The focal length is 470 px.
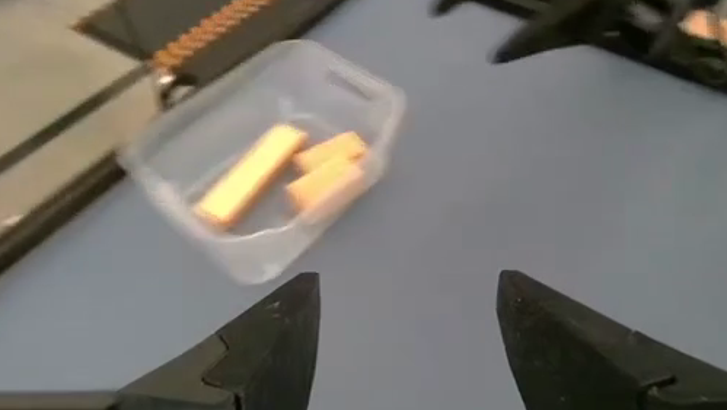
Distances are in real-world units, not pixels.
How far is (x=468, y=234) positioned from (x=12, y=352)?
36.3 cm

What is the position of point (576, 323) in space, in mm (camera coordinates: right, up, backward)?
(35, -19, -76)

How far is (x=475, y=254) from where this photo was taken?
1.308ft

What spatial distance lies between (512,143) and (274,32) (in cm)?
29.7

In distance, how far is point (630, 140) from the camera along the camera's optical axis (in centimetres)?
48.3

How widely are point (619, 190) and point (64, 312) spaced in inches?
19.26

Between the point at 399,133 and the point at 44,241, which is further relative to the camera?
the point at 399,133

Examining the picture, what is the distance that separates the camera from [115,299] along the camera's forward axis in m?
0.368

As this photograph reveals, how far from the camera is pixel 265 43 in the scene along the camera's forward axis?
1.775ft

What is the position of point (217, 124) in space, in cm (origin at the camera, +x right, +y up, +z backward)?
(-14.6, 8.0, -47.6)

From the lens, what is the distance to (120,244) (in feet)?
1.300

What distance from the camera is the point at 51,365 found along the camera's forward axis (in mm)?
337

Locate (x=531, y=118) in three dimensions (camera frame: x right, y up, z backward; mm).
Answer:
(177, 91, -497)

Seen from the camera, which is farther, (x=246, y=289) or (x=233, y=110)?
(x=233, y=110)

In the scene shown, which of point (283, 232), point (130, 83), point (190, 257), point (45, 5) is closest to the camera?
point (283, 232)

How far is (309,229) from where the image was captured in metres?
0.383

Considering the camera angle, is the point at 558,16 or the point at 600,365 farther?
the point at 558,16

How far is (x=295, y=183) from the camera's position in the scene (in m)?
0.396

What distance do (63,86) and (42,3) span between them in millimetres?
599

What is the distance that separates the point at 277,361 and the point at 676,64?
2.084 feet

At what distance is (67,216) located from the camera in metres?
0.407

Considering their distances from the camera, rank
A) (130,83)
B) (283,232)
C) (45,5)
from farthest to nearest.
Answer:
(45,5) → (130,83) → (283,232)

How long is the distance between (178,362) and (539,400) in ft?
0.214
